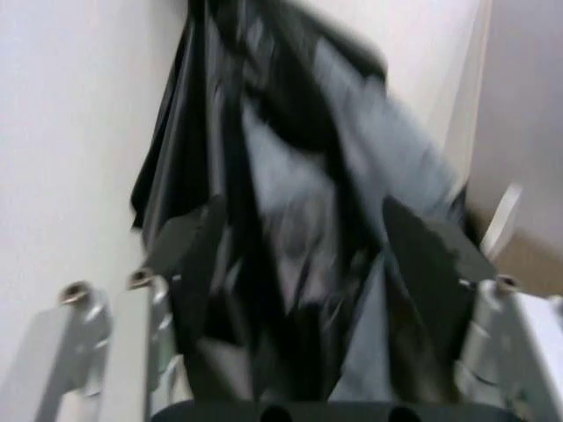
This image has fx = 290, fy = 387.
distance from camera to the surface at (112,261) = 274 millimeters.
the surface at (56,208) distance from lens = 234 millimeters.
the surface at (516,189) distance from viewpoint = 608 millimeters.
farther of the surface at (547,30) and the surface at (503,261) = The surface at (503,261).
